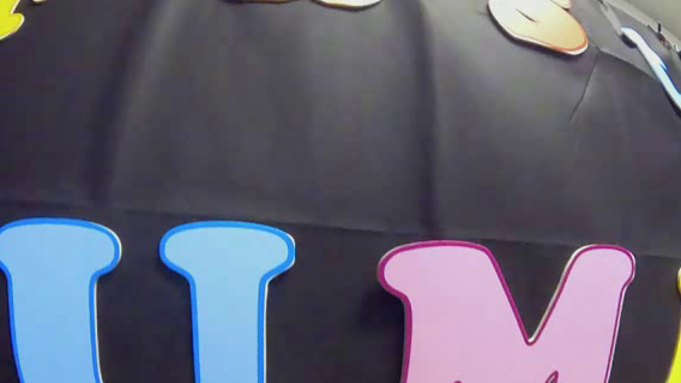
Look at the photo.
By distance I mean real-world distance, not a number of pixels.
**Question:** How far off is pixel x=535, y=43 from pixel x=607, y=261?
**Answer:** 383 mm

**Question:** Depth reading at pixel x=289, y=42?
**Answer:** 440 mm

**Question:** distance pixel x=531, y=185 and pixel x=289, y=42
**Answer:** 348 mm

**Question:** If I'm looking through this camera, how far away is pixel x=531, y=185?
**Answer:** 423 mm

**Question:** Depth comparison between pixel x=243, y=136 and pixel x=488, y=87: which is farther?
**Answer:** pixel x=488, y=87

